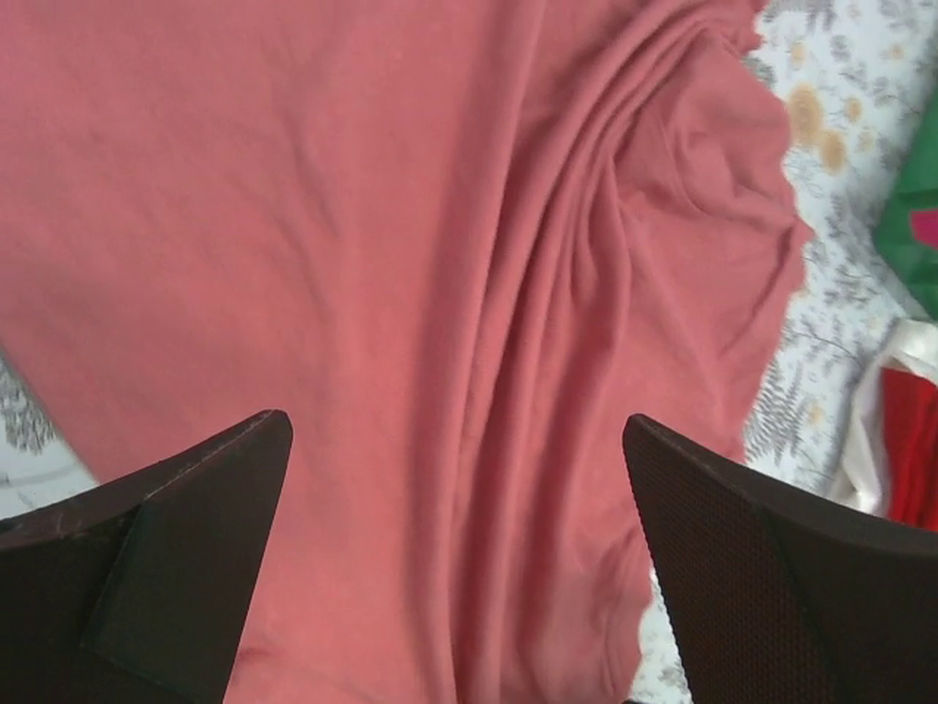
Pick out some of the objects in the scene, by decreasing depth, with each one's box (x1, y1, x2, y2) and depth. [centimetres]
1. green fabric item: [874, 92, 938, 318], 42.7 cm
2. red and white cloth: [830, 320, 938, 529], 42.0 cm
3. red cloth: [882, 368, 938, 529], 41.3 cm
4. red cloth: [0, 0, 808, 704], 27.9 cm

